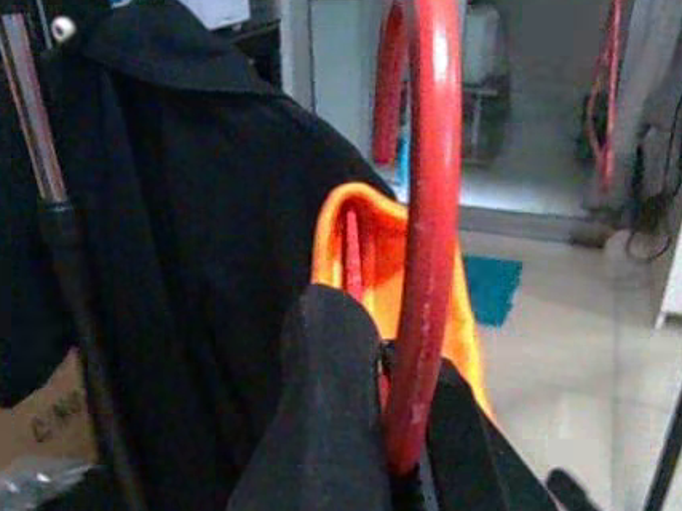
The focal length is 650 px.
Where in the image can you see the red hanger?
[422,206]

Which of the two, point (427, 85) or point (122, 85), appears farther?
point (122, 85)

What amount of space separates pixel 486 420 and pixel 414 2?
0.05 meters

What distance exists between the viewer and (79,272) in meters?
0.43

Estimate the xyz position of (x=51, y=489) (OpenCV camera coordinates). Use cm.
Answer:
(-42.0, 34.0, 91.3)

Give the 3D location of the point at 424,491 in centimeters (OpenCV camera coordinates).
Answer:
(0.8, 2.3, 6.4)

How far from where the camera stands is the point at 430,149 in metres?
0.06

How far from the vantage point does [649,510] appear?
3.134 feet

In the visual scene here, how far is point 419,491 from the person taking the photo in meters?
0.06

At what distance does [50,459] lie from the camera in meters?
0.97

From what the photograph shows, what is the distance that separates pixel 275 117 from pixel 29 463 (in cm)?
79.5

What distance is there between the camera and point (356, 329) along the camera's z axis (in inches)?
3.50

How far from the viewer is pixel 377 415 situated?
0.229 ft

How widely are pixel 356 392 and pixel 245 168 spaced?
0.36m

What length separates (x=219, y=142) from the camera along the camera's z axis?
0.42 m
